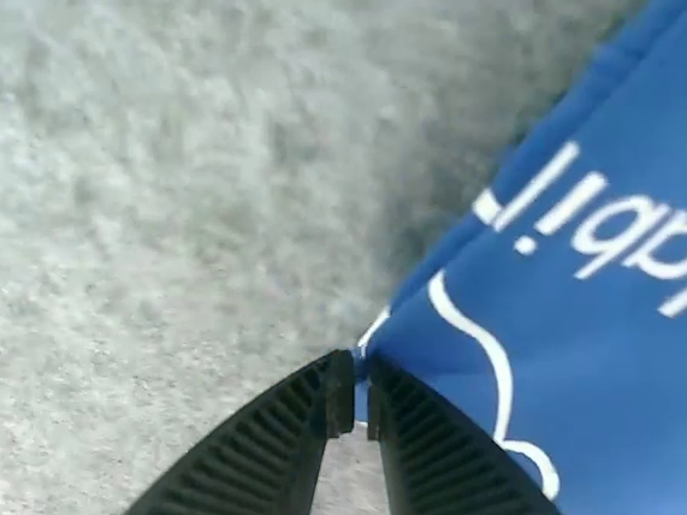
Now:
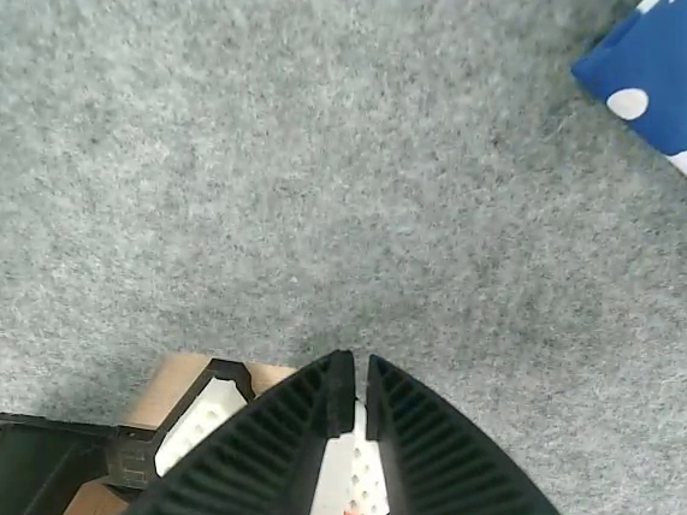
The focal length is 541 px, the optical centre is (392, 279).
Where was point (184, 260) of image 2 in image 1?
[42, 502]
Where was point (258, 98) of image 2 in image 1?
[42, 398]
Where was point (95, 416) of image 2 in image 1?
out of view
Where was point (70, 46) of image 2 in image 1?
out of view
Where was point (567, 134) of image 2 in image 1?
hidden
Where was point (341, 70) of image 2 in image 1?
[103, 379]
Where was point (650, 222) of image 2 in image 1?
hidden
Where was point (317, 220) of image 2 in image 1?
[138, 478]
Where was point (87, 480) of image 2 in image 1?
out of view
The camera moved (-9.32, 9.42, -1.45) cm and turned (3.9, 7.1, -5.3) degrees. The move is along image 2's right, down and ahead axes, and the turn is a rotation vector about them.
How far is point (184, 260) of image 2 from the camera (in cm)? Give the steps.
Match in image 1: (42, 502)
Lens distortion: small
Corrected for the turn = (42, 502) rotated by (-3.9, -7.1, 5.3) degrees = (-100, 530)
Parallax in x = -100 - 184 = -284 px
Pixels from centre = -100 - 392 = -492 px
Depth = (focal length * move right - pixels from centre * move ahead) / parallax = (541 * (-9.32) - (-492) * (-1.45)) / (-284) = (-5042.12 - 713.4) / (-284) = -5755.52 / (-284) = 20.3 cm
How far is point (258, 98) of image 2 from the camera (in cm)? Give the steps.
Match in image 1: (42, 398)
Lens distortion: small
Corrected for the turn = (42, 398) rotated by (-3.9, -7.1, 5.3) degrees = (-82, 411)
Parallax in x = -82 - 258 = -340 px
Pixels from centre = -82 - 392 = -474 px
Depth = (focal length * move right - pixels from centre * move ahead) / parallax = (541 * (-9.32) - (-474) * (-1.45)) / (-340) = (-5042.12 - 687.3) / (-340) = -5729.42 / (-340) = 16.9 cm
